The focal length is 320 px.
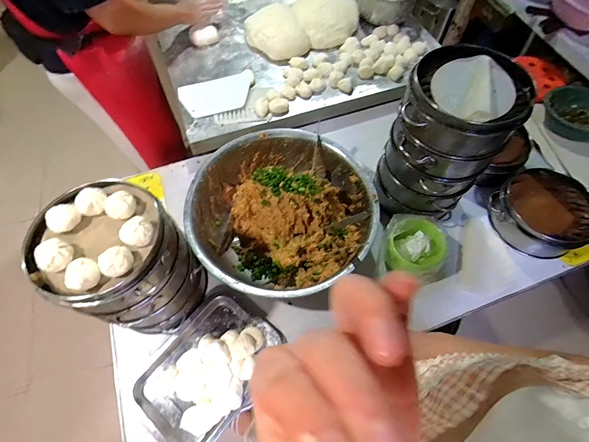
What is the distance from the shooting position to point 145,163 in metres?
1.165

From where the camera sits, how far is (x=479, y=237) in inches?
27.41

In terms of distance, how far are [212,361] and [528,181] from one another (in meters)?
0.735

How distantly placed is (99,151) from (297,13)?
1620mm

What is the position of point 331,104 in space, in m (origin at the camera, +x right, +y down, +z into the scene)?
(0.099, -0.308, 0.853)

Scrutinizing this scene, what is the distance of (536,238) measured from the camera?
0.628 meters

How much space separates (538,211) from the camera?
2.272ft

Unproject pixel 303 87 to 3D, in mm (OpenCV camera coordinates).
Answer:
(25, -352, 849)

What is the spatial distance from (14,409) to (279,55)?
61.95 inches

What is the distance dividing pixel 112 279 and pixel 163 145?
870 millimetres

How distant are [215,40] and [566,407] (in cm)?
108.0

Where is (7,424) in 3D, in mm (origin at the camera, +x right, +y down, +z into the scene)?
(-1058, 748, 1186)

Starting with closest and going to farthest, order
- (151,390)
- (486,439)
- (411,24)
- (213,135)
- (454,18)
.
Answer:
(486,439) → (151,390) → (213,135) → (411,24) → (454,18)

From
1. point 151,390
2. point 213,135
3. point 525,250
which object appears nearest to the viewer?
point 151,390

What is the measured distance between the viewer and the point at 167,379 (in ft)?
1.930

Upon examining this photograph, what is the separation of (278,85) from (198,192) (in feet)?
1.336

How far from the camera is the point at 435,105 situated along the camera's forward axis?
0.487 meters

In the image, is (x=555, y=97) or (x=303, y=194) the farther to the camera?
(x=555, y=97)

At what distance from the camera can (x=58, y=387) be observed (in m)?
1.268

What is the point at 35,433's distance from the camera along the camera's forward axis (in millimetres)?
1212

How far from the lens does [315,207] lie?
0.658 meters

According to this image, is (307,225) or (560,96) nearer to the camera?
(307,225)

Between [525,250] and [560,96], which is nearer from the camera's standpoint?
[525,250]
